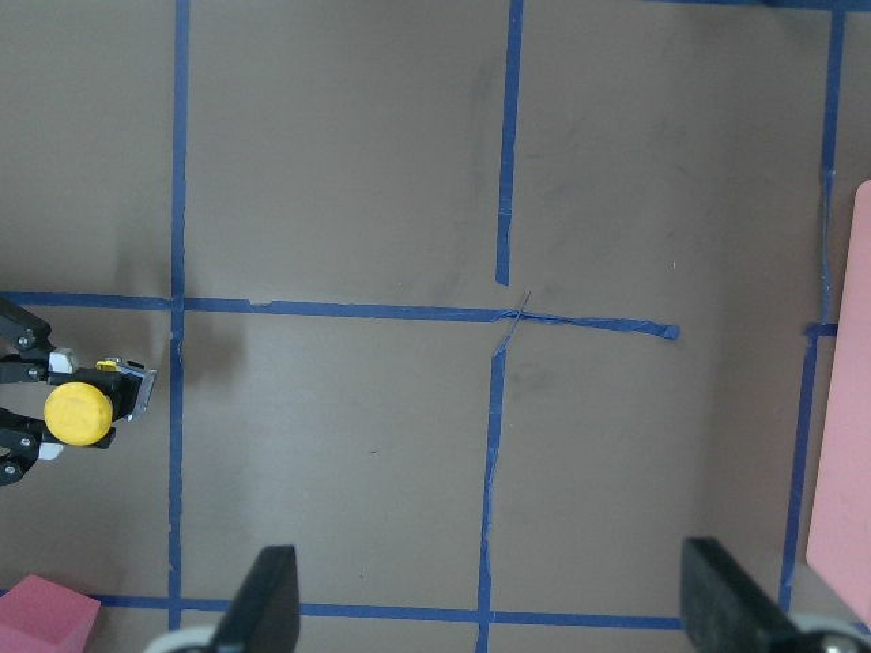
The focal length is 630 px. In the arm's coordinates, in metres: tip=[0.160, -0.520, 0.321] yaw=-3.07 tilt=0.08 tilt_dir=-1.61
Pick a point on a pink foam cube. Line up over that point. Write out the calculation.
Pink foam cube: at (46, 618)
Going straight down, the gripper lands at: (455, 393)
Error right in the image ≈ -0.301 m
Error up in the image ≈ -0.152 m
Image right, in the arm's axes = (cos(yaw), sin(yaw)) = (cos(-3.07), sin(-3.07)) = (-0.997, -0.072)
Image up, in the arm's axes = (-sin(yaw), cos(yaw)) = (0.072, -0.997)
Move = error right × image right + error up × image up = -0.301 × (-0.997, -0.072) + (-0.152) × (0.072, -0.997) = (0.289, 0.173) m
Goal = tip + move = (0.160, -0.520) + (0.289, 0.173) = (0.449, -0.347) m
Distance to move = √(0.289² + 0.173²) = 0.337 m
Lined up already (within 0.02 m)? 0.337 ≥ 0.02, so no
